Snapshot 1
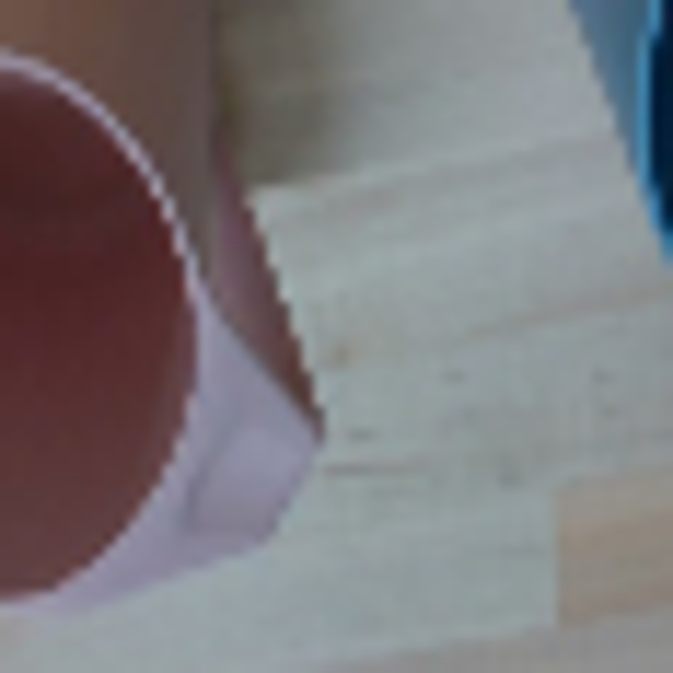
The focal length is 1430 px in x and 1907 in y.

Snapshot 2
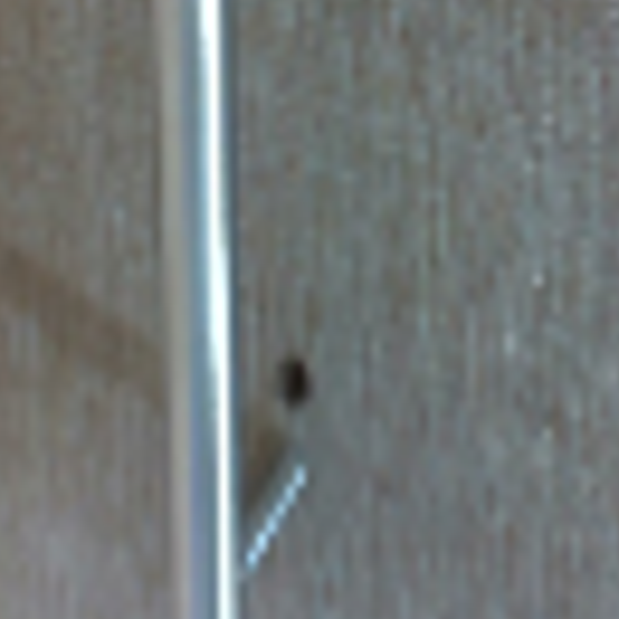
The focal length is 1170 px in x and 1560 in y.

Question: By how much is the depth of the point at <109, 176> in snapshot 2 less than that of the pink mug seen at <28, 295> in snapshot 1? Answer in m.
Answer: 0.106 m

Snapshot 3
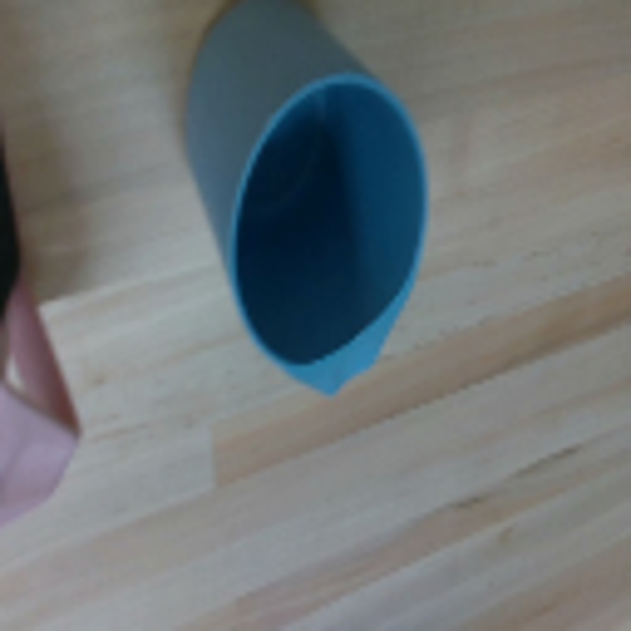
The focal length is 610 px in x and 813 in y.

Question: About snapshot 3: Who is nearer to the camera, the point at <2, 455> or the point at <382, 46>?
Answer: The point at <2, 455>

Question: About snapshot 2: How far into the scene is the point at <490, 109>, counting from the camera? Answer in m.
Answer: 0.183 m

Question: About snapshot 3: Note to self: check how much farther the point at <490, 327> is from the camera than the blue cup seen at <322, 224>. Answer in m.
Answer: 0.112 m

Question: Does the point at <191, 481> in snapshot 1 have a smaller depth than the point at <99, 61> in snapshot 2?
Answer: No

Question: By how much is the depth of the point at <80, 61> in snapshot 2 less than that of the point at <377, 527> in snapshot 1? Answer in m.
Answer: 0.177 m

